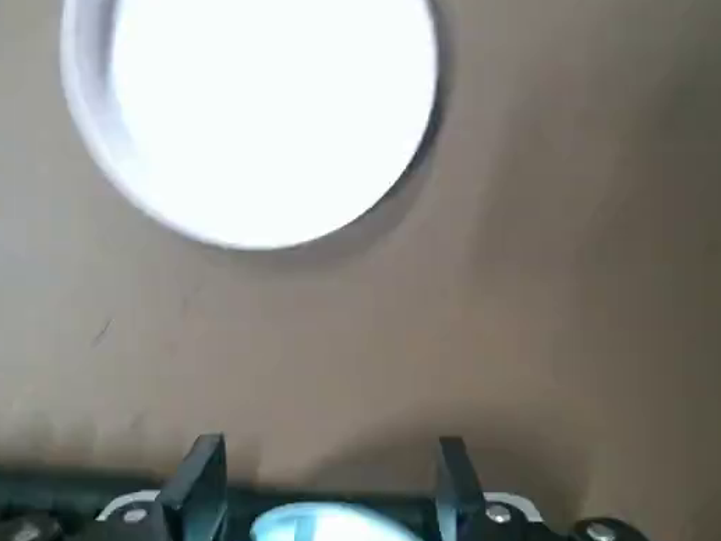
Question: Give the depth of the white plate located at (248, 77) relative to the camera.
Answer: Depth: 29cm.

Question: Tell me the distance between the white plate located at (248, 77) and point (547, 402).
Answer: The distance is about 30cm.

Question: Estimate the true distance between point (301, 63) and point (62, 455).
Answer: About 27cm.

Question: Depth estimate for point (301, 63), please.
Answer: Estimated at 29cm.

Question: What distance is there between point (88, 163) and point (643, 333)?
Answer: Around 38cm.

